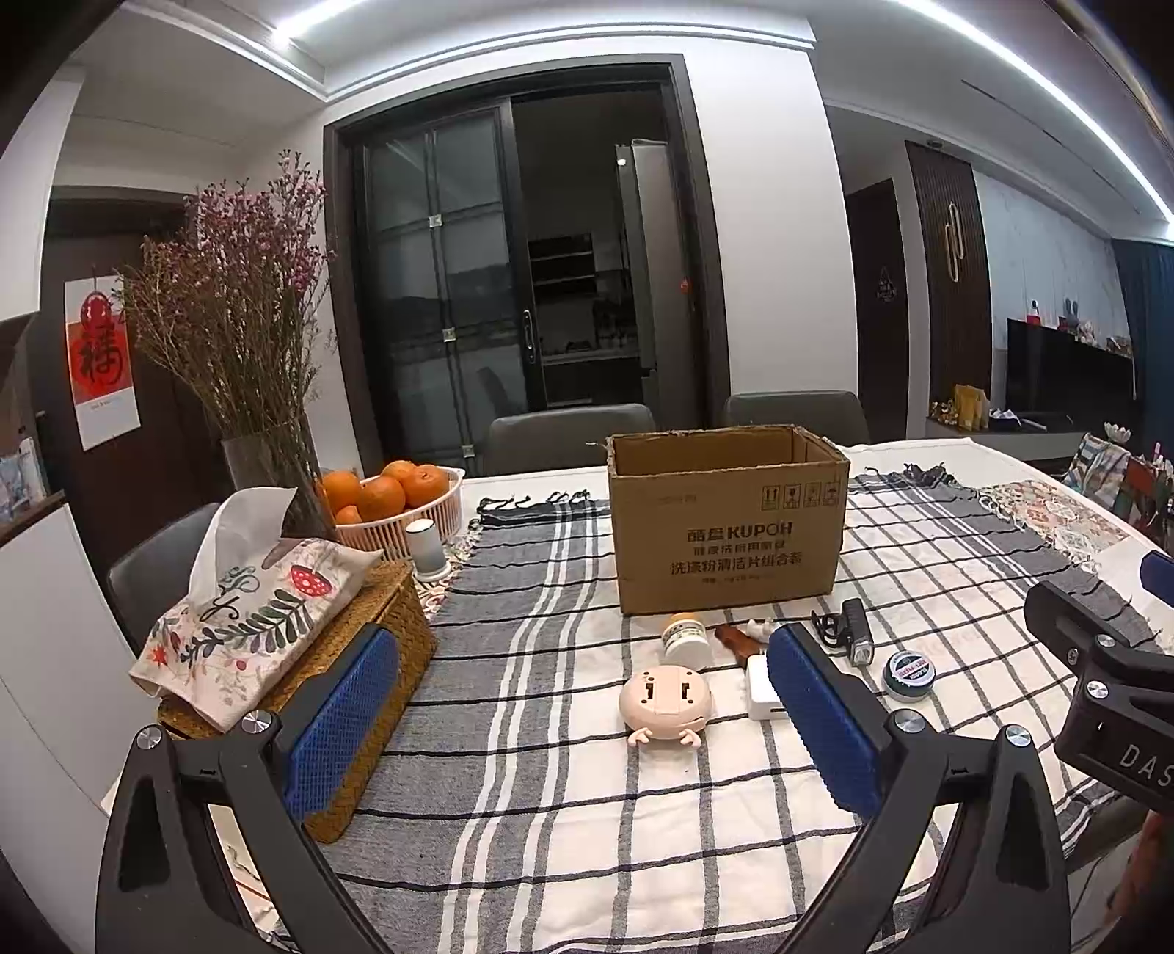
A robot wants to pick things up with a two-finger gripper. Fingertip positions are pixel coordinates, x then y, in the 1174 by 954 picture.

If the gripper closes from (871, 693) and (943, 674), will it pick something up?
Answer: Yes

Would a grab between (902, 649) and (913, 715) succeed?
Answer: Yes

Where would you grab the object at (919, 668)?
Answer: [[864, 677], [947, 682]]

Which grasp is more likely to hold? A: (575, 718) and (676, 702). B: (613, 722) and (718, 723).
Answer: B

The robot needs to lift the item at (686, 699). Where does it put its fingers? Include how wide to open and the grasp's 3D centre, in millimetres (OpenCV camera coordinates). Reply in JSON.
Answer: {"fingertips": [[606, 721], [724, 718]], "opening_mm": 88, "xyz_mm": [62, 165, 303]}

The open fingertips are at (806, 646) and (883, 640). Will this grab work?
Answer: Yes

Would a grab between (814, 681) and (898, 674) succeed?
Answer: No

